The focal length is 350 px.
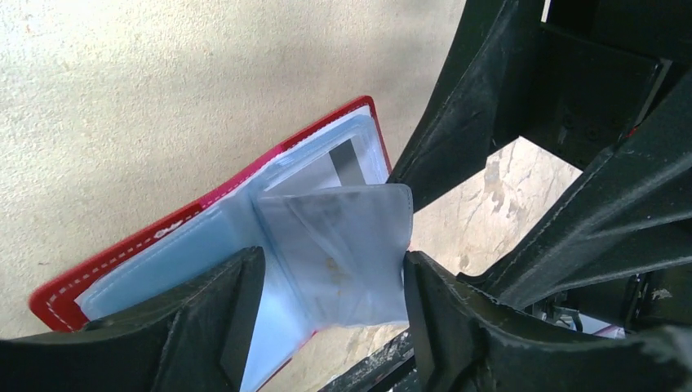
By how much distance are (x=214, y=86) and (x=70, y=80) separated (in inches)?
1.84

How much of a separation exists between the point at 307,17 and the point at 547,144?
4.84 inches

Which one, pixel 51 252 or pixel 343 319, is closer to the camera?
pixel 51 252

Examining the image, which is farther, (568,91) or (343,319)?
(343,319)

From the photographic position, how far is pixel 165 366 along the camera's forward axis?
69 mm

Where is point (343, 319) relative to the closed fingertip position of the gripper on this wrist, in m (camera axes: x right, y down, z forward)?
(0.004, 0.031, 0.014)

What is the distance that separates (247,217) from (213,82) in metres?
0.058

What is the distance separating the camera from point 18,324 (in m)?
0.115

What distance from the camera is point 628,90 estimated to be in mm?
114

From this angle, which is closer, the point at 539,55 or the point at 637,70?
the point at 637,70

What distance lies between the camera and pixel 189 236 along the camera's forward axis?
0.141 metres

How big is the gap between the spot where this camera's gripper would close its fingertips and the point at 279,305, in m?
0.042

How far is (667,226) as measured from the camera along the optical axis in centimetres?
11.0

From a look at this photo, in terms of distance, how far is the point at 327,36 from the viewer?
173 mm

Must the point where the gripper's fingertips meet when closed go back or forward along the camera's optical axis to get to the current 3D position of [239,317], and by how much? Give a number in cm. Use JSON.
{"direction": "back", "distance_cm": 3.3}

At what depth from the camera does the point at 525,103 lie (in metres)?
0.144

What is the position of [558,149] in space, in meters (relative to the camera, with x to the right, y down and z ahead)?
(0.087, -0.021, 0.147)

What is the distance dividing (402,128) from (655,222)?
0.139 m

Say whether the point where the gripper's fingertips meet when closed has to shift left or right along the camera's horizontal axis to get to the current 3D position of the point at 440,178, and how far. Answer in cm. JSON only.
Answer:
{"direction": "right", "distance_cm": 4.3}

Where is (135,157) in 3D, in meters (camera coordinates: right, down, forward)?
(-0.080, -0.015, 0.128)

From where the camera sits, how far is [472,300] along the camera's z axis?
90 millimetres

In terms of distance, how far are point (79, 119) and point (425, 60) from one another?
0.183m

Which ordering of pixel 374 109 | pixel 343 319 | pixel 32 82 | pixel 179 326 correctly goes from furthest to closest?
pixel 374 109 → pixel 343 319 → pixel 32 82 → pixel 179 326

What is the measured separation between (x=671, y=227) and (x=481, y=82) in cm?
7.6

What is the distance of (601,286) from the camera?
1.237 ft

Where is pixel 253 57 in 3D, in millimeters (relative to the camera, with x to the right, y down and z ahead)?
(-42, -61, 151)

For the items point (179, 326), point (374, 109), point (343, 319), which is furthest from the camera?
point (374, 109)
